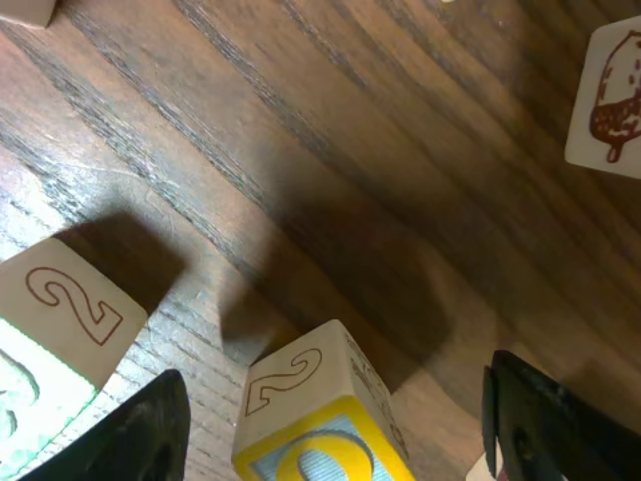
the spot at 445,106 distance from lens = 97mm.
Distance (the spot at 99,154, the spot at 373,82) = 63mm.
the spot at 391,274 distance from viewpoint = 108mm.
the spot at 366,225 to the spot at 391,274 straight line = 15mm.
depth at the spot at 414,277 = 109mm.
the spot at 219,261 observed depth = 105mm.
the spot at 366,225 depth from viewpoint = 104mm.
